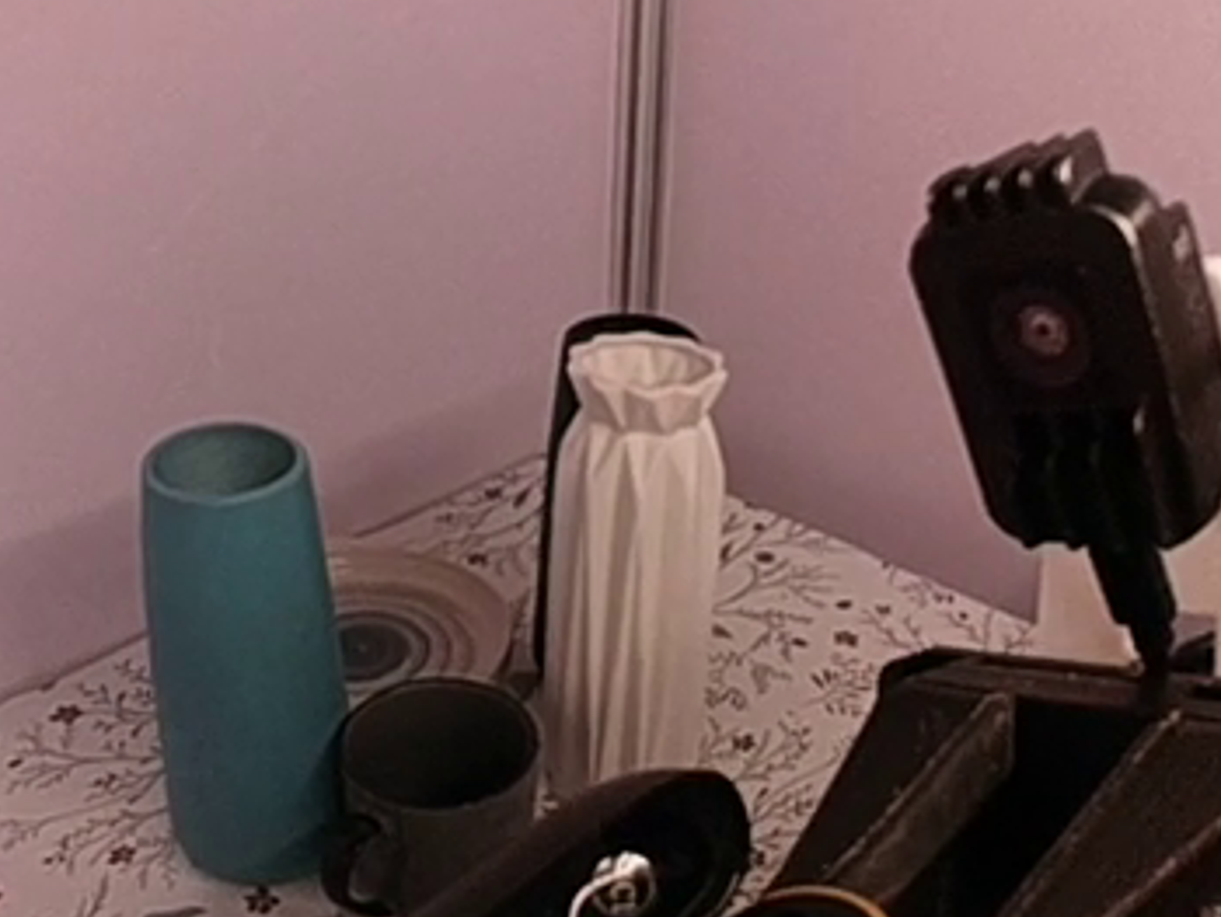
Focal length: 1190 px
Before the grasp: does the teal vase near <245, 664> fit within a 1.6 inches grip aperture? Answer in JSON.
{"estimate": false}
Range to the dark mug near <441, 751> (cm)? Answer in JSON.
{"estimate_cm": 54.7}
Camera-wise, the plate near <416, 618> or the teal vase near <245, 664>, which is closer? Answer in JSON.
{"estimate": "teal vase"}
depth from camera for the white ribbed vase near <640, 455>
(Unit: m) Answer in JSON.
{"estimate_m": 0.510}
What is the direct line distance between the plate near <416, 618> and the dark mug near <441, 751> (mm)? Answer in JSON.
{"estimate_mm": 192}
